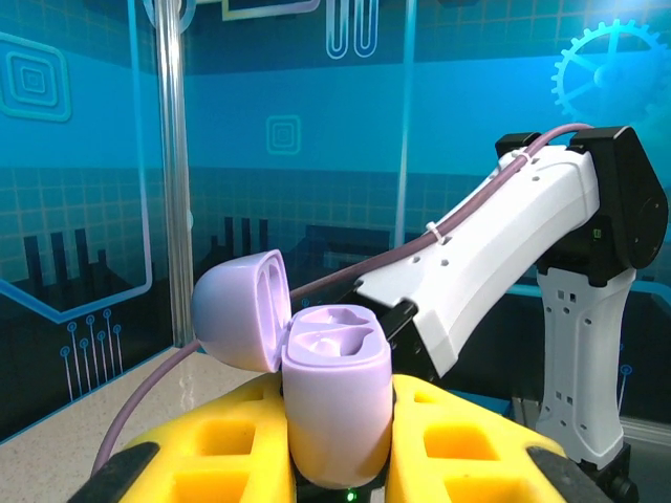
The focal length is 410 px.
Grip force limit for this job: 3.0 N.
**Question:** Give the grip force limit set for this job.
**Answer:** 3.0 N

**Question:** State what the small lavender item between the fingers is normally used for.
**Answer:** Storing and charging wireless earbuds

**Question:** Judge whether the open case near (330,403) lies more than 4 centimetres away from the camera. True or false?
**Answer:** true

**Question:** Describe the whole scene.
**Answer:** Yellow gripper fingers hold a small lavender case with its lid flipped open. Behind it are a white and black robot arm with a purple cable running along it, and a pale speckled surface. The blue backdrop is decorated with gear and circuit-like graphics.

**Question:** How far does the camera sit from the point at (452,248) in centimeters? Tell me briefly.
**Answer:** Along the camera's viewing axis, the point at (452,248) is 24.2 centimetres out.

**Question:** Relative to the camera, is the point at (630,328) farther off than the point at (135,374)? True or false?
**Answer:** false

